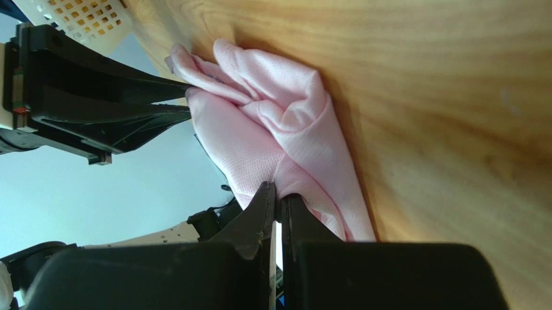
<question>I need to know if the pink t-shirt at (281, 133) is closer than 29 centimeters to the camera.</question>
<answer>yes</answer>
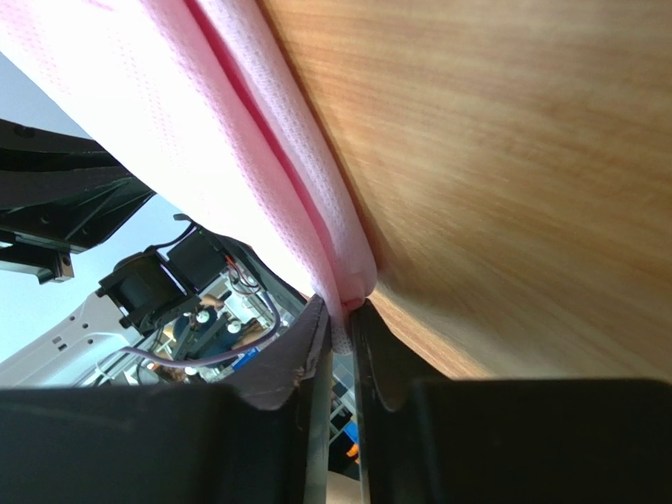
<question>I need to know if the pink hem at (249, 157) is closer than 20 centimeters to the camera.</question>
<answer>yes</answer>
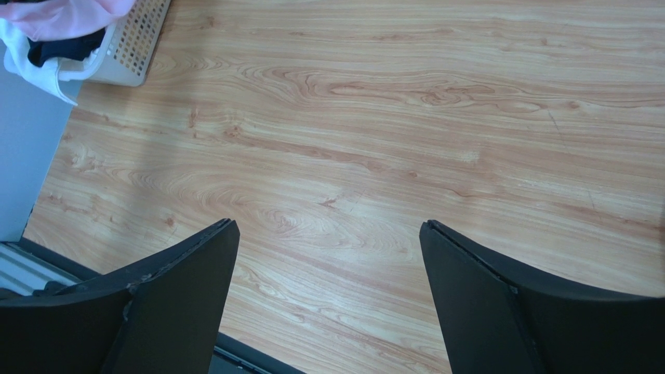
<question>I need to know if the basket at (133, 47) is closer than 80 centimeters to the camera.</question>
<answer>yes</answer>
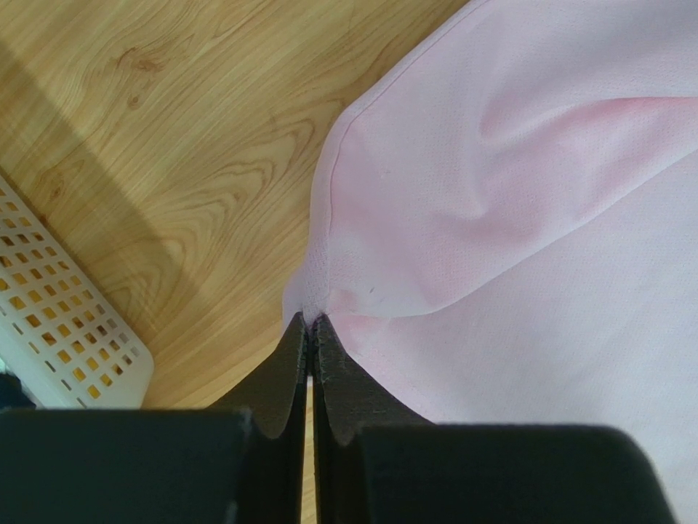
<question>I need to know if the pink cloth at (552, 196) is closer than 30 centimeters to the camera.</question>
<answer>yes</answer>
